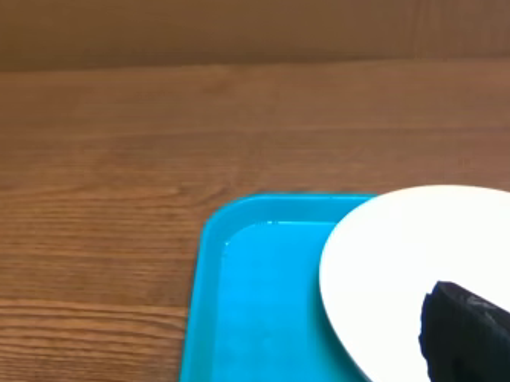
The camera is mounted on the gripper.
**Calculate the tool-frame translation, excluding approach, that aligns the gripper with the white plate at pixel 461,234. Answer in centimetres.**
17.6 centimetres to the right and 12.6 centimetres down.

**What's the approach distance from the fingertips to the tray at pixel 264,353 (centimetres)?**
11.5 centimetres.

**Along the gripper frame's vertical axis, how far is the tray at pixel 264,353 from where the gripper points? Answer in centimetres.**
15.5 centimetres down.

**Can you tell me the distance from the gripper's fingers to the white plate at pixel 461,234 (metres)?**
0.282 metres.

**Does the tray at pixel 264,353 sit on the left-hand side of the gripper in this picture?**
No.

